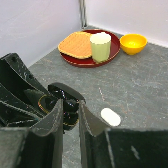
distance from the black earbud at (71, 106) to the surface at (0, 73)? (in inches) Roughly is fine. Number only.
4
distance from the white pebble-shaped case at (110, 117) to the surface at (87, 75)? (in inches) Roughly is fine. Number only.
9
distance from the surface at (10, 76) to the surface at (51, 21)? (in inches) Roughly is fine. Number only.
25
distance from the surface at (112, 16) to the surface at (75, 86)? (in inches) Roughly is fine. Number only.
19
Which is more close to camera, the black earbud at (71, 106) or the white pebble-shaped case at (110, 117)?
black earbud
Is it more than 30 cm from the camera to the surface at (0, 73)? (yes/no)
No.
